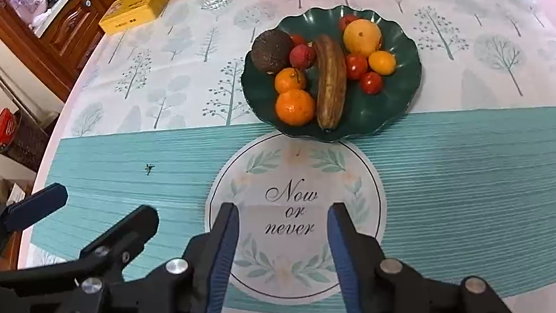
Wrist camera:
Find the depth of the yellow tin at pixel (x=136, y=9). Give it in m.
0.588 m
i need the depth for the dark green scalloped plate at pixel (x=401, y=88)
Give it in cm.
33.7 cm
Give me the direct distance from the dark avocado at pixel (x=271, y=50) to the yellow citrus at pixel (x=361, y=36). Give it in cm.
12.0 cm
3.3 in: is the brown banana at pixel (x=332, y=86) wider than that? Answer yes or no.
no
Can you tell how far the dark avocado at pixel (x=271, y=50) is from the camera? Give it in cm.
36.5 cm
